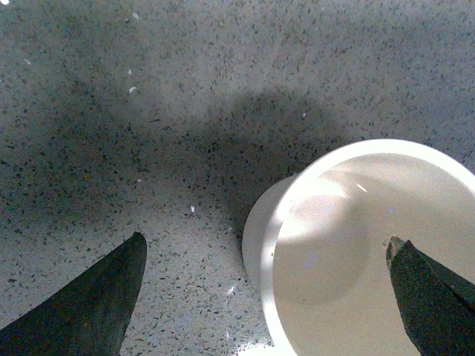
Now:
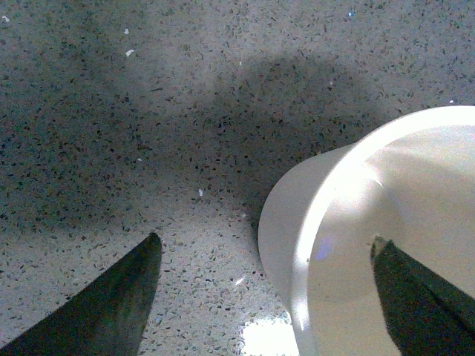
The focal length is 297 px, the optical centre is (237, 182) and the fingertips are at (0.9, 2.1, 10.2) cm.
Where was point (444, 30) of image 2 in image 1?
[397, 70]
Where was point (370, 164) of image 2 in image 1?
[338, 183]
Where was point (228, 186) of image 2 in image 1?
[216, 203]
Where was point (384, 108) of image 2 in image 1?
[349, 135]
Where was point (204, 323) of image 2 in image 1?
[195, 326]
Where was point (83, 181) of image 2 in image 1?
[90, 199]
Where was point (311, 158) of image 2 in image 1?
[287, 177]
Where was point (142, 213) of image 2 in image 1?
[141, 227]
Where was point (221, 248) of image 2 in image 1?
[210, 258]
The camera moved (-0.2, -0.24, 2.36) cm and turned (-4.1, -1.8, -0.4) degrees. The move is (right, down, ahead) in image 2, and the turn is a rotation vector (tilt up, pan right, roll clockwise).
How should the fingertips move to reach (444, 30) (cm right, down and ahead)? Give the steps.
Match in image 1: (397, 70)
Lens distortion: small
Corrected for the turn = (397, 70) rotated by (4.1, 1.8, 0.4) degrees = (415, 44)
Parallax in x = 415 - 444 = -29 px
Pixels from centre = 415 - 237 = 178 px
Depth = (focal length · move right - pixels from centre · move ahead) / parallax = (297 · (-0.2) - 178 · 2.36) / (-29) = (-59.4 - 420.08) / (-29) = -479.48 / (-29) = 16.5 cm
Right of the camera ≈ 11.6 cm
Down from the camera ≈ -8.6 cm
Offset = (right, down, depth) - fingertips = (11.6, -8.6, 16.5) - (0.9, 2.1, 10.2) = (10.7, -10.7, 6.3) cm
Would closing now pinch that exact spot? no
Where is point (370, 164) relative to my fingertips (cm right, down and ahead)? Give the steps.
Match in image 1: (338, 183)
Lens distortion: small
Corrected for the turn = (338, 183) rotated by (4.1, 1.8, 0.4) degrees = (349, 162)
Parallax in x = 349 - 370 = -21 px
Pixels from centre = 349 - 237 = 112 px
Depth = (focal length · move right - pixels from centre · move ahead) / parallax = (297 · (-0.2) - 112 · 2.36) / (-21) = (-59.4 - 264.32) / (-21) = -323.72 / (-21) = 15.4 cm
Right of the camera = (x - centre x) · depth / focal length = (370 - 237) · 15.4 / 297 = 6.9 cm
Down from the camera = (y - centre y) · depth / focal length = (164 - 182) · 15.4 / 297 = -0.9 cm
Offset = (right, down, depth) - fingertips = (6.9, -0.9, 15.4) - (0.9, 2.1, 10.2) = (6.0, -3.0, 5.2) cm
Would closing now pinch that exact spot? no
